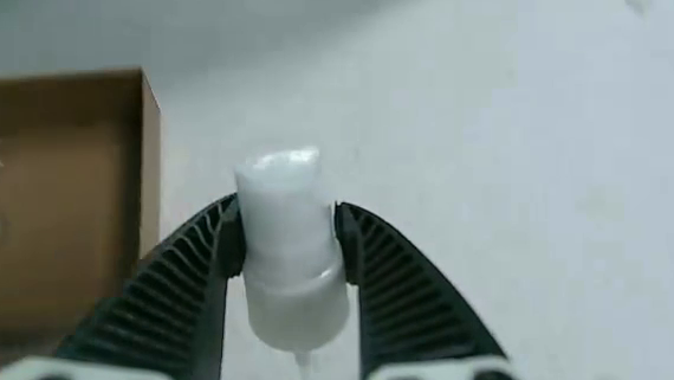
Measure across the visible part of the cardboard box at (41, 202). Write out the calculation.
Physical size: about 15.6 cm
Endpoints: (41, 78), (41, 336)
Size in the image = 336 - 78 = 258 px
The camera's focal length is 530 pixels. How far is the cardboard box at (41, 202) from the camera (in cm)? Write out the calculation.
Depth = focal length * physical size / size in the image = 530 * 15.6 / 258 = 32.0 cm
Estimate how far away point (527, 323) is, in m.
0.312
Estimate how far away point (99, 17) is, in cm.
42.6
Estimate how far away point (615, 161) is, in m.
0.369
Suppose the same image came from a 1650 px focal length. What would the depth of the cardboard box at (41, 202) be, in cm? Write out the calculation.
Depth = focal length * physical size / size in the image = 1650 * 15.6 / 258 = 99.8 cm
